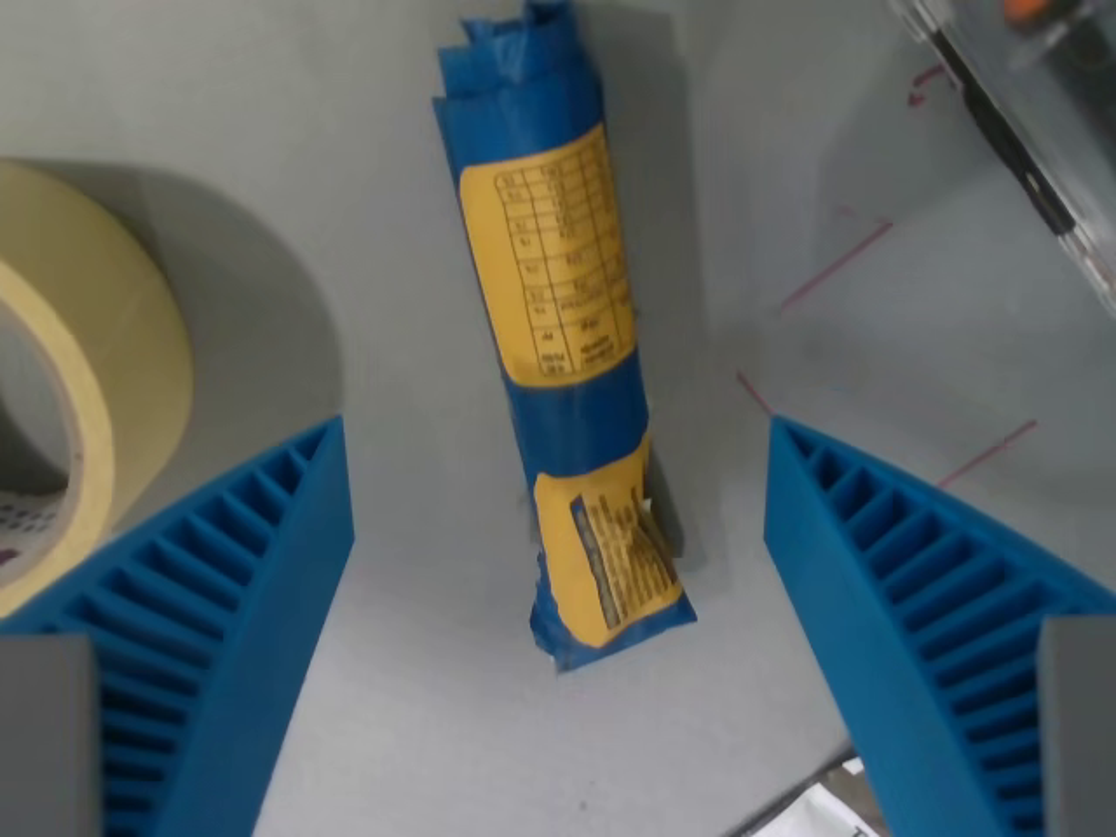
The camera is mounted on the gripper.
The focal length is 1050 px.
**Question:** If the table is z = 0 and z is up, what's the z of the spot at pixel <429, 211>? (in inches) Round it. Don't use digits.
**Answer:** zero inches

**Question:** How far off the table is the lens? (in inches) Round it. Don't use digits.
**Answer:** ten inches

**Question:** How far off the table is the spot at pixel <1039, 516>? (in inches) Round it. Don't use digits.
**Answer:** zero inches

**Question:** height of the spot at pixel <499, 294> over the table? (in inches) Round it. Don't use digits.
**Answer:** one inch

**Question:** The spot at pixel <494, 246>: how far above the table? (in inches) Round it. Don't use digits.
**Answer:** one inch

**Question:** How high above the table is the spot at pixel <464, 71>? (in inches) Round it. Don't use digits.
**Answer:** one inch

